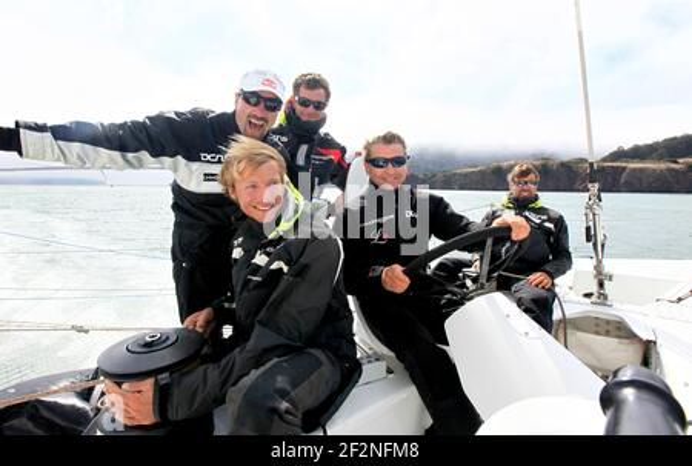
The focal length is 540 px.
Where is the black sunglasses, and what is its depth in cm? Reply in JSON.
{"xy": [388, 162], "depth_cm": 216.5}
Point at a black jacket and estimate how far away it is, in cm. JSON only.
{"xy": [272, 311], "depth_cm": 159.1}
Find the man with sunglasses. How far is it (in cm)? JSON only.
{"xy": [399, 292], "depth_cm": 197.5}
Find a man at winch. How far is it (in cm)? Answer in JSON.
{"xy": [263, 316], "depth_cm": 159.7}
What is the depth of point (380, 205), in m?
2.223
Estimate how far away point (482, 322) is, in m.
1.669
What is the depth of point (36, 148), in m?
1.826
